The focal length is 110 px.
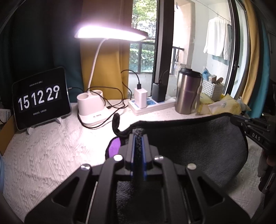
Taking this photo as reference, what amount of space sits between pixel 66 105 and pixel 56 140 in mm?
131

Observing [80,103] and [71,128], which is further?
[80,103]

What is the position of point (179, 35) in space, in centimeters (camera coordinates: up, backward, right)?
(173.5, -182.1, 96.0)

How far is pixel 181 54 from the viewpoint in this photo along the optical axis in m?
1.936

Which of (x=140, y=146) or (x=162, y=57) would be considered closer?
(x=140, y=146)

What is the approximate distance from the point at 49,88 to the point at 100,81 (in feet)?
0.627

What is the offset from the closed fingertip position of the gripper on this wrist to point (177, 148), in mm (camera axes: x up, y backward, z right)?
(-16, 0, 54)

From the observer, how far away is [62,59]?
0.876ft

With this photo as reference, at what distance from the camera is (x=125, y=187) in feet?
0.319

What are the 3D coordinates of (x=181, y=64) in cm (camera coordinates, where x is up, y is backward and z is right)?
(98.7, -192.9, 92.8)

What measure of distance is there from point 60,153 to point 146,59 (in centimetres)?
218.1

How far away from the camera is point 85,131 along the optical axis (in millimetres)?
269

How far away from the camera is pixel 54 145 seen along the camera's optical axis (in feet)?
0.679

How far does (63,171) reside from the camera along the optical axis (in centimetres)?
15.6

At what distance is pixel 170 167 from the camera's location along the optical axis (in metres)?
0.067

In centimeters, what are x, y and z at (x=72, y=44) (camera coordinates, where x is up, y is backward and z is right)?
(22.1, -24.9, -21.4)

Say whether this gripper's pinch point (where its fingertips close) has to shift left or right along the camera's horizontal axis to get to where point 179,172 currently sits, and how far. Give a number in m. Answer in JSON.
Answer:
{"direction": "right", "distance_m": 0.032}

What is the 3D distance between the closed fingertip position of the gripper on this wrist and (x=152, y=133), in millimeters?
22

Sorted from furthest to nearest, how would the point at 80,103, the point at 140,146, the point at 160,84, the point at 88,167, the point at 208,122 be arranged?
1. the point at 160,84
2. the point at 80,103
3. the point at 208,122
4. the point at 140,146
5. the point at 88,167

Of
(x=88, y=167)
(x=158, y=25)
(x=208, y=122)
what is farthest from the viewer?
(x=158, y=25)

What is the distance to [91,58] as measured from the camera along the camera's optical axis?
0.281 m

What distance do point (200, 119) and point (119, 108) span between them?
0.284 meters

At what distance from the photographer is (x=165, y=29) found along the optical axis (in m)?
0.379

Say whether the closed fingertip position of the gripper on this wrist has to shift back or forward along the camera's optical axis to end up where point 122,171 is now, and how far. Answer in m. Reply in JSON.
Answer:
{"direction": "back", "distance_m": 0.061}

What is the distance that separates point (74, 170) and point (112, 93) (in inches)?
11.53

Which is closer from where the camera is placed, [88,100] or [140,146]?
[140,146]

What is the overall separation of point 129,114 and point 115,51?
0.212 metres
